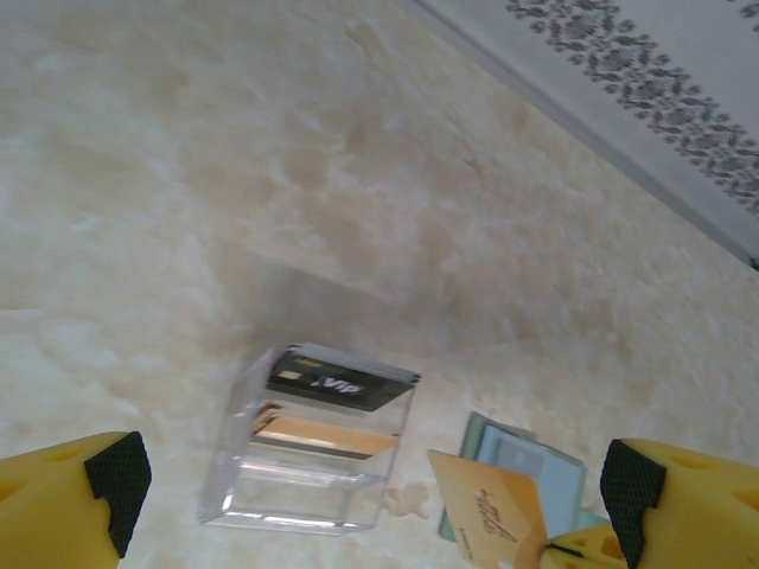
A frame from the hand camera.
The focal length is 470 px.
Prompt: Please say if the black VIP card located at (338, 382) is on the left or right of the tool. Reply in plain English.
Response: Left, judging by the image.

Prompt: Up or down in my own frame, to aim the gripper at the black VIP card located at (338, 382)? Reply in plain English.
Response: In the gripper's own frame, pointing straight at the black VIP card located at (338, 382) requires the gripper to move down.

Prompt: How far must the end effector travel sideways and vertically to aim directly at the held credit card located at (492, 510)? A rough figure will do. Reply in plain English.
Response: Shift 56 millimeters to the right and 118 millimeters down.

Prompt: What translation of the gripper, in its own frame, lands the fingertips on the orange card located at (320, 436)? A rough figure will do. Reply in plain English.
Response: The hand-frame displacement from the fingertips to the orange card located at (320, 436) is 34 millimeters to the left, 139 millimeters down and 152 millimeters forward.

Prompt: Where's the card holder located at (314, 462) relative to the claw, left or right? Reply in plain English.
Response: Left, as far as I can tell.

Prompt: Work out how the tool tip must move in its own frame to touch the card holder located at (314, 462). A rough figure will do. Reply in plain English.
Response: Measured from the fingertips in the end effector's frame, the card holder located at (314, 462) lies 43 millimeters to the left, 190 millimeters down and 178 millimeters forward.

